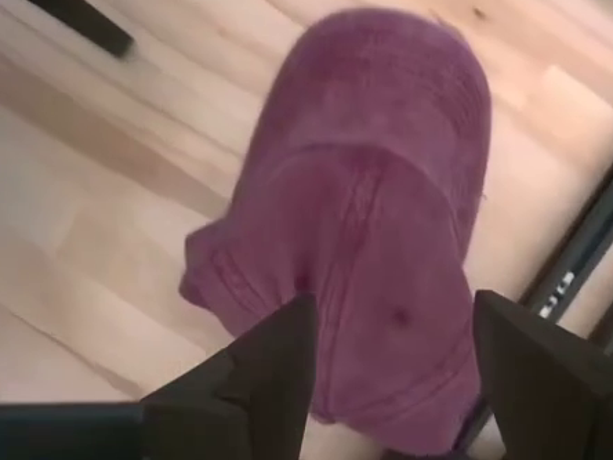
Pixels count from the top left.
Is the camera more than 3 cm away from the spot at [235, 370]?
Yes.

Given the spot at [514, 372] and the spot at [108, 13], return the one closer to the camera.
The spot at [514, 372].

Need depth of the spot at [135, 91] from the camera. Give it in cm.
About 29.4 cm.

